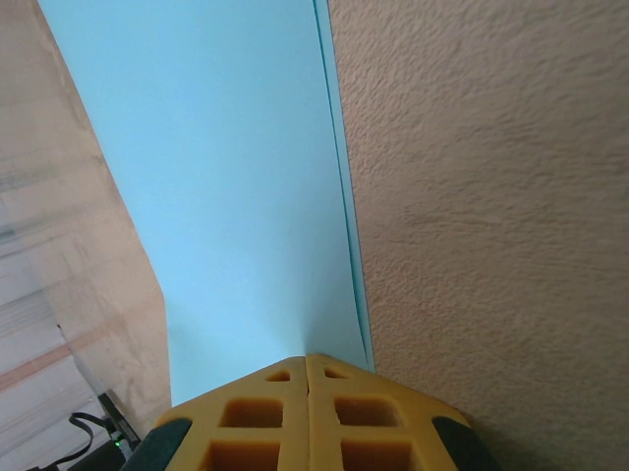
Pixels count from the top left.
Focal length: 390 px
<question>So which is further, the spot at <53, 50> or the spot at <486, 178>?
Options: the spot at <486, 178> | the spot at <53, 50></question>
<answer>the spot at <53, 50></answer>
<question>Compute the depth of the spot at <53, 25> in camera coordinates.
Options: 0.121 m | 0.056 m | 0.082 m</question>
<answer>0.121 m</answer>
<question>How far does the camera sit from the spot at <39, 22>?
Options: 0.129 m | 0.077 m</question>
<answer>0.129 m</answer>
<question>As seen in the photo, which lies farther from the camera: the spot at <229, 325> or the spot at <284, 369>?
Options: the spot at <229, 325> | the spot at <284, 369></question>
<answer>the spot at <229, 325></answer>
